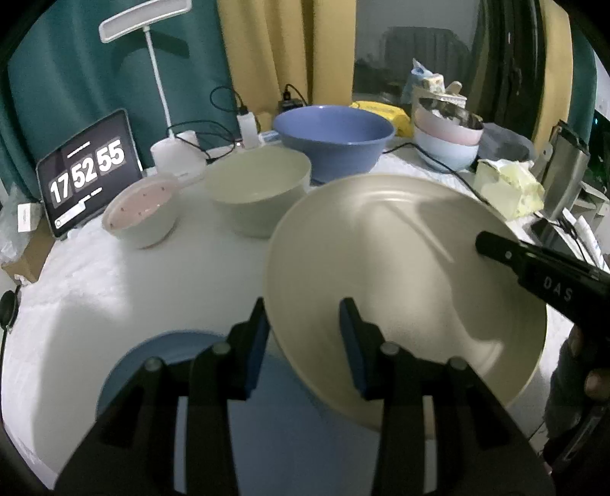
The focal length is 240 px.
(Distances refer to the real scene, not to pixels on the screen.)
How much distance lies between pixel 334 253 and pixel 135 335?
208 mm

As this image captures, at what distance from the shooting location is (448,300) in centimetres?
14.4

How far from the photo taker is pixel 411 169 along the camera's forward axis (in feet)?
1.115

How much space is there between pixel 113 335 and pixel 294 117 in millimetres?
374

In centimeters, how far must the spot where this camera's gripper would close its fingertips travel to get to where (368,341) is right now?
5.4

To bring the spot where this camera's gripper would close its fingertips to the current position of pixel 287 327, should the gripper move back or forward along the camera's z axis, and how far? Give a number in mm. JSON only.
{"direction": "back", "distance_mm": 22}

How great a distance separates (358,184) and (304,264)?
0.289ft

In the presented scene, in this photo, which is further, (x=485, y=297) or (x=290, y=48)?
(x=290, y=48)

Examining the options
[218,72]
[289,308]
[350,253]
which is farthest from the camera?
[218,72]

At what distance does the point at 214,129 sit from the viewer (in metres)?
0.417

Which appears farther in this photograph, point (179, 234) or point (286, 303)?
point (179, 234)

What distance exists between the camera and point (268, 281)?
0.392ft

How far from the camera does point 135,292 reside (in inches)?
8.33

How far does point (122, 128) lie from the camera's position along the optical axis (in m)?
0.303

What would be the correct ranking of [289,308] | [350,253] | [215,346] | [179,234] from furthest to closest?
[179,234] > [350,253] > [289,308] > [215,346]

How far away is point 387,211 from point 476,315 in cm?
11.3

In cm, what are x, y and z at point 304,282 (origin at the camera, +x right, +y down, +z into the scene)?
(0.1, 2.2, 13.9)

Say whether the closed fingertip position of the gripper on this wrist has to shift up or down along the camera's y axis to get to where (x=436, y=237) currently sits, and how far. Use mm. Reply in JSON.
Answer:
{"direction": "up", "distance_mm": 42}

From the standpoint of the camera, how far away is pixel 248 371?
0.235 feet

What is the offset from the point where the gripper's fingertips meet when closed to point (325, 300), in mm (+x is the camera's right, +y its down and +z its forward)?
(14, -2, 8)

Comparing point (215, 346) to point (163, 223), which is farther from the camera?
point (163, 223)

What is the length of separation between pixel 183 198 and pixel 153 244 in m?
0.098

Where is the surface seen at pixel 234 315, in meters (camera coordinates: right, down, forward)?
(-0.061, 0.061, 0.195)

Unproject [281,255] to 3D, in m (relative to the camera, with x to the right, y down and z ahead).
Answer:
(-0.013, 0.005, 0.139)

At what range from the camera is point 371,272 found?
162 millimetres

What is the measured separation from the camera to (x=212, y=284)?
0.716ft

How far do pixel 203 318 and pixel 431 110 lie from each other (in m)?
0.437
